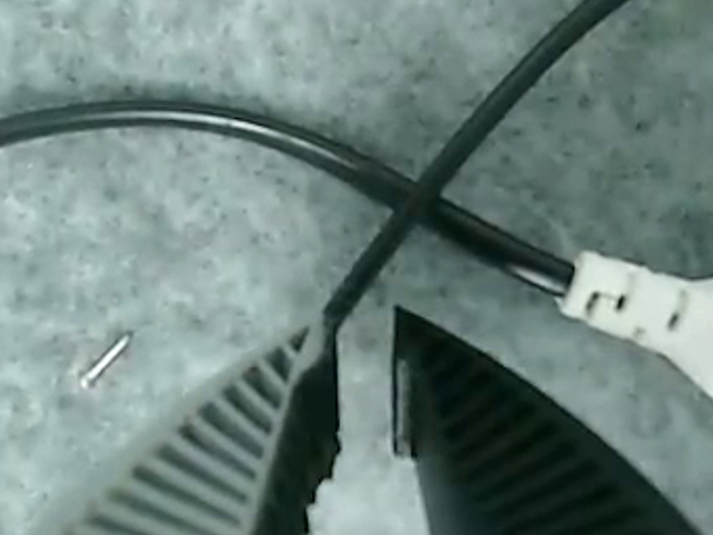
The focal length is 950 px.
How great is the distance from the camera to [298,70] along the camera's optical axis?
0.110m

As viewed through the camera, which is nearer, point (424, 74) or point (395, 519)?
point (424, 74)

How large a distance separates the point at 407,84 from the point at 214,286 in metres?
0.035

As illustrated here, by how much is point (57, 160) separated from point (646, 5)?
7.2cm

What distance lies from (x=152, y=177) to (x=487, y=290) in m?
0.043

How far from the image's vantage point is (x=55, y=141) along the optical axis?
11.5cm

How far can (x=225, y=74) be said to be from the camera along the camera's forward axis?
0.364 feet

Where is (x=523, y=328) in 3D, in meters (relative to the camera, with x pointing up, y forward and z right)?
(-0.008, 0.122, 0.021)

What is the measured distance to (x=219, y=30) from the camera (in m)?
0.110

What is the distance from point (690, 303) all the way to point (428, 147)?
36mm

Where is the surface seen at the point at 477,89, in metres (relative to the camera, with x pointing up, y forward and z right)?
(0.021, 0.111, 0.014)

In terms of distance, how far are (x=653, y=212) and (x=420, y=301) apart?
0.031 metres

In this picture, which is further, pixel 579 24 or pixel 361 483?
pixel 361 483

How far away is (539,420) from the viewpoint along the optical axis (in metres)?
0.096

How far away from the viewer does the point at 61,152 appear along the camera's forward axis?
0.115 m

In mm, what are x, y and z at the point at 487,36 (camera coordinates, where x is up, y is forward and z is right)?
(27, 109, 15)

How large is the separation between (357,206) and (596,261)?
0.029 meters

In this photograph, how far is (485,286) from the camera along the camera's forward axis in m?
0.119

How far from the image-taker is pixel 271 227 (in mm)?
117

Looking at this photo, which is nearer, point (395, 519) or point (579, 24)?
point (579, 24)

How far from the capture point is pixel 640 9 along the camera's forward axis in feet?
0.350
